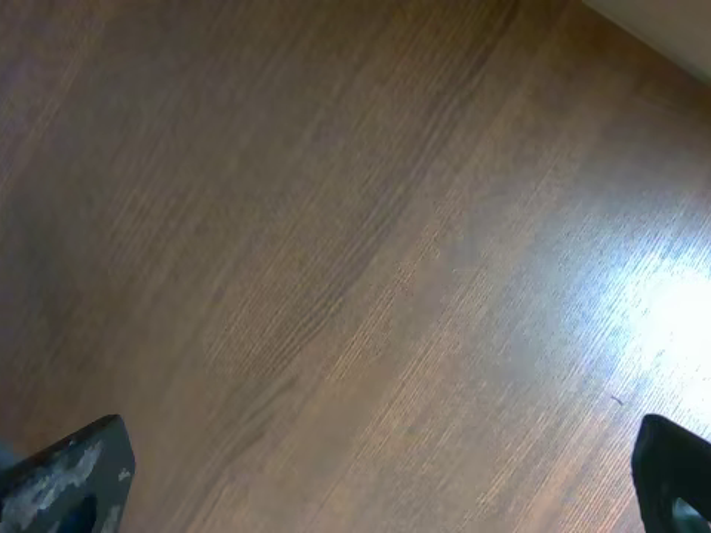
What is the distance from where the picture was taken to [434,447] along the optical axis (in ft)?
1.265

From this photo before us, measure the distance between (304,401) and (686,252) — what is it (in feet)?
1.083

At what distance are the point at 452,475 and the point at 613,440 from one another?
13.5 centimetres

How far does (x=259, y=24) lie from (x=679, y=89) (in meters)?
0.337

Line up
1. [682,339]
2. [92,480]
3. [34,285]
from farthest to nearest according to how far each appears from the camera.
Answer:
[34,285], [682,339], [92,480]

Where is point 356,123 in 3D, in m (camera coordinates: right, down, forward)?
(0.001, -0.113, 0.380)

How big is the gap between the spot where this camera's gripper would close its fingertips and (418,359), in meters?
0.295

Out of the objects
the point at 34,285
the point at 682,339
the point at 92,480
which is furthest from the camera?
the point at 34,285

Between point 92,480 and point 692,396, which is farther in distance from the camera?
point 692,396

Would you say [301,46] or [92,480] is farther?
[301,46]

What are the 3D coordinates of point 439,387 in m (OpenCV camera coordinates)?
(0.068, 0.097, 0.384)

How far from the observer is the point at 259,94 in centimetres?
38.4

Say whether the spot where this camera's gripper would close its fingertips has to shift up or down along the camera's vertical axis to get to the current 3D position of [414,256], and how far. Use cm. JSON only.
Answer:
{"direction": "up", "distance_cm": 4.2}

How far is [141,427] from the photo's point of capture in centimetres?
40.0

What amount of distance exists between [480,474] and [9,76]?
1.620 ft

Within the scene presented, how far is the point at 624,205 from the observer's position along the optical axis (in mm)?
368

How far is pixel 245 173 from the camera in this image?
0.387m

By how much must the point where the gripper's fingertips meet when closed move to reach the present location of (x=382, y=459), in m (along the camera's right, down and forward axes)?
(0.016, 0.122, 0.294)

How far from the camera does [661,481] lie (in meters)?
0.077

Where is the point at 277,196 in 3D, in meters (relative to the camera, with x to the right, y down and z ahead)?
(-0.061, -0.056, 0.386)

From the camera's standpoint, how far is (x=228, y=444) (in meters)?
0.396

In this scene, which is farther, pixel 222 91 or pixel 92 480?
pixel 222 91

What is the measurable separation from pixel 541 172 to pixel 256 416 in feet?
0.986

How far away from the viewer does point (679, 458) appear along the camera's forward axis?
7.5 cm

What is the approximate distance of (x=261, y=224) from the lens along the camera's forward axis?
1.273 feet

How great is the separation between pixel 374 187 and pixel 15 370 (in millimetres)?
325

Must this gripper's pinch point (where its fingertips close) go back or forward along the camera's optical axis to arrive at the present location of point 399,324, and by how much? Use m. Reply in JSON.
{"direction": "forward", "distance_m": 0.289}
